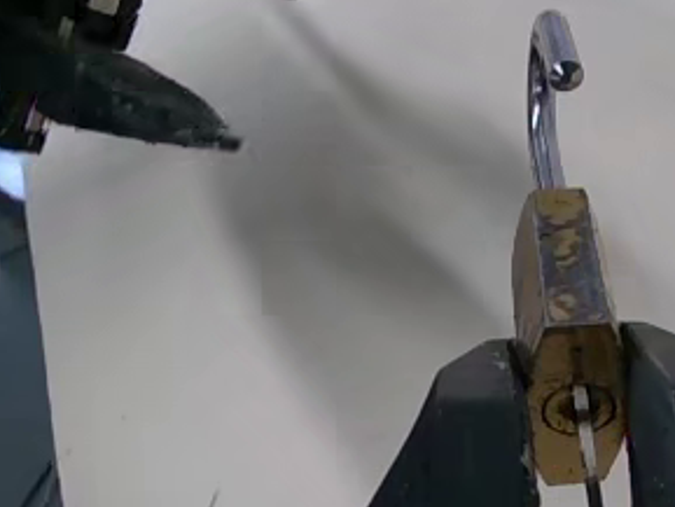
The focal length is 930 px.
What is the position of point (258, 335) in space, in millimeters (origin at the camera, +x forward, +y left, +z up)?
(250, 20, -22)

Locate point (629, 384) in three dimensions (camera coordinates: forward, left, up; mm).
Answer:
(88, -29, -13)

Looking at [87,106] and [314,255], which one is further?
[314,255]

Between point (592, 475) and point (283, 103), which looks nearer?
point (592, 475)

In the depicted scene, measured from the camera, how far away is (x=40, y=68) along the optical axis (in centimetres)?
19.8

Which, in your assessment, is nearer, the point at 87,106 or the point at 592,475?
the point at 592,475

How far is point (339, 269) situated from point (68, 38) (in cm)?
8.5

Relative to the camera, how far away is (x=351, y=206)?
25.7 cm

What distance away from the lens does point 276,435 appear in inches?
8.90

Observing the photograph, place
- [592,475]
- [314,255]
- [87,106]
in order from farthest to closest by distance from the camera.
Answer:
[314,255] > [87,106] > [592,475]

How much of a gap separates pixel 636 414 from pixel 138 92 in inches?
5.37

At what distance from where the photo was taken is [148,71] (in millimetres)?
206

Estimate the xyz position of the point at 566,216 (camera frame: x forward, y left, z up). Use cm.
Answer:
(10.4, -2.6, 0.4)

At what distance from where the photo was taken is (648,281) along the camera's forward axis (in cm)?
18.8

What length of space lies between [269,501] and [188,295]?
8.0cm

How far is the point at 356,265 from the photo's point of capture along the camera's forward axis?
244 mm

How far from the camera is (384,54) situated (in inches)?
11.33

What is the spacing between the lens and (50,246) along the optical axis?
33.6 cm

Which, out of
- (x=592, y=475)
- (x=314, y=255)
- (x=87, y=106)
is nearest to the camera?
(x=592, y=475)

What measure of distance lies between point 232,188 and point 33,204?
102 mm

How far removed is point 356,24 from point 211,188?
71mm

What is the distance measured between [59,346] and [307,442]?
11.2 centimetres

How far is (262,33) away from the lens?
1.102 feet
